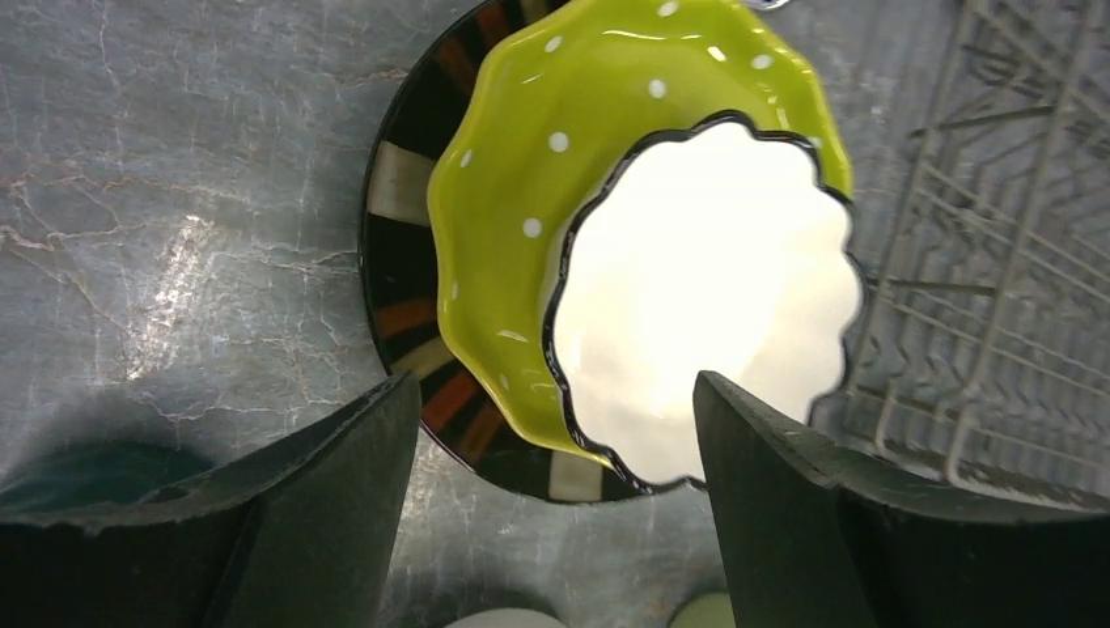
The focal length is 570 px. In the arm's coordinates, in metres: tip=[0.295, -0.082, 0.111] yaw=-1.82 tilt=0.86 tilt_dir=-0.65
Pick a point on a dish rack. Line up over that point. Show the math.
Dish rack: pixel (973, 398)
Spot straight below the gripper: (483, 347)
Offset right in the picture ≈ 0.363 m
Offset up in the picture ≈ -0.070 m
Picture right, in the arm's axes = (cos(yaw), sin(yaw)) = (cos(-1.82), sin(-1.82)) = (-0.247, -0.969)
Picture up, in the arm's axes = (-sin(yaw), cos(yaw)) = (0.969, -0.247)
Move = offset right × picture right + offset up × picture up = 0.363 × (-0.247, -0.969) + (-0.070) × (0.969, -0.247) = (-0.157, -0.334) m
Goal = tip + move = (0.295, -0.082) + (-0.157, -0.334) = (0.138, -0.416) m
Distance to move = √((-0.157)² + (-0.334)²) = 0.369 m
Lined up before moving (within 0.02 m)? 0.369 ≥ 0.02, so no
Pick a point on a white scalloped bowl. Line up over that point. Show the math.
White scalloped bowl: pixel (711, 284)
Spot straight below the gripper: (483, 347)
Offset right in the picture ≈ 0.086 m
Offset up in the picture ≈ 0.022 m
Picture right, in the arm's axes = (cos(yaw), sin(yaw)) = (cos(-1.82), sin(-1.82)) = (-0.247, -0.969)
Picture up, in the arm's axes = (-sin(yaw), cos(yaw)) = (0.969, -0.247)
Move = offset right × picture right + offset up × picture up = 0.086 × (-0.247, -0.969) + 0.022 × (0.969, -0.247) = (0.000, -0.089) m
Goal = tip + move = (0.295, -0.082) + (0.000, -0.089) = (0.295, -0.171) m
Distance to move = √(0.000² + (-0.089)²) = 0.089 m
Lined up before moving (within 0.02 m)? 0.089 ≥ 0.02, so no
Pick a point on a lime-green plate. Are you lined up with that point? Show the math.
Lime-green plate: pixel (622, 68)
Spot straight below the gripper: (483, 347)
Offset right in the picture ≈ 0.059 m
Offset up in the picture ≈ 0.107 m
Picture right, in the arm's axes = (cos(yaw), sin(yaw)) = (cos(-1.82), sin(-1.82)) = (-0.247, -0.969)
Picture up, in the arm's axes = (-sin(yaw), cos(yaw)) = (0.969, -0.247)
Move = offset right × picture right + offset up × picture up = 0.059 × (-0.247, -0.969) + 0.107 × (0.969, -0.247) = (0.089, -0.084) m
Goal = tip + move = (0.295, -0.082) + (0.089, -0.084) = (0.384, -0.166) m
Distance to move = √(0.089² + (-0.084)²) = 0.122 m
Lined up (within 0.02 m)? 0.122 ≥ 0.02, so no
